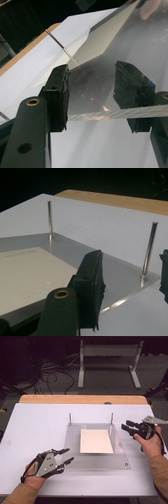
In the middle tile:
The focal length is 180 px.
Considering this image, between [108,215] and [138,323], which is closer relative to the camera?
[138,323]

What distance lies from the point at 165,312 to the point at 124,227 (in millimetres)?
192

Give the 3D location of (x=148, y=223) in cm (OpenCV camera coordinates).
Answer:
(11.8, -5.2, 30.7)

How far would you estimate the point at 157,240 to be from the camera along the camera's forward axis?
262mm

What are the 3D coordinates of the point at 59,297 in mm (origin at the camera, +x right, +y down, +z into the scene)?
(-9, 17, 68)

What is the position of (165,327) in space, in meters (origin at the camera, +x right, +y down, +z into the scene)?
(0.077, 0.072, 0.154)

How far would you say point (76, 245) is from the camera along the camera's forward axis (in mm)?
314

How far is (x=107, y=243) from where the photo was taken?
0.976 ft

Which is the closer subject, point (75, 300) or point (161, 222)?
point (75, 300)

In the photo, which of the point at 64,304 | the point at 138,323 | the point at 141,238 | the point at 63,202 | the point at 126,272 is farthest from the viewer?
the point at 63,202

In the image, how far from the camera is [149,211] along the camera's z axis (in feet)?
1.270

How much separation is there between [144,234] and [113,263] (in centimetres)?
8.8

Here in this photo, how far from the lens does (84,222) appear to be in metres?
0.387

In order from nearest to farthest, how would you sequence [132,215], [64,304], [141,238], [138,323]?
[64,304]
[138,323]
[141,238]
[132,215]

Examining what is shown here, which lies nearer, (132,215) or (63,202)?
(132,215)

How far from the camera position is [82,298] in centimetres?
7.3

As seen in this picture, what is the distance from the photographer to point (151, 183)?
4.891 ft

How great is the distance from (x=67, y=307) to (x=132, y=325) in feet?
0.427

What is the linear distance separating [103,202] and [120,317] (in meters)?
0.387

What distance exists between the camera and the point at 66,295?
0.069 m

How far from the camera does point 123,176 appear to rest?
1.585 m

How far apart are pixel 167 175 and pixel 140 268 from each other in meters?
1.824

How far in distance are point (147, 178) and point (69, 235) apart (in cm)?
141.8
